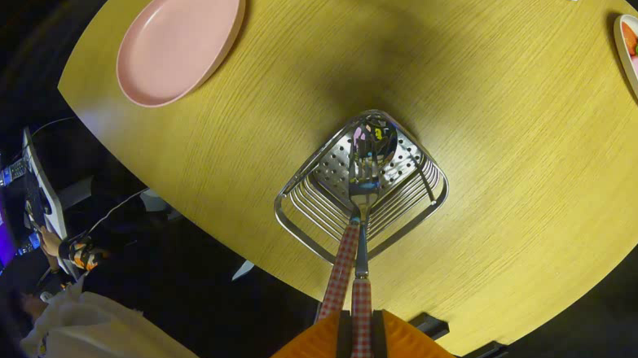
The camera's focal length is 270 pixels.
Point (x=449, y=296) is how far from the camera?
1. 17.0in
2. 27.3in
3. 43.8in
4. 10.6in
4.
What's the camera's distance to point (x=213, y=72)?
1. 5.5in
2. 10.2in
2.
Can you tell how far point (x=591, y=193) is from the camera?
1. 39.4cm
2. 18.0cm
2.
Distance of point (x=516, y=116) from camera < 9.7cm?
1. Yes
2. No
2.
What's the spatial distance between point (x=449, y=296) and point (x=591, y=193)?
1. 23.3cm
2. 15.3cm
1.
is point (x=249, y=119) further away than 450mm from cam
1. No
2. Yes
1.
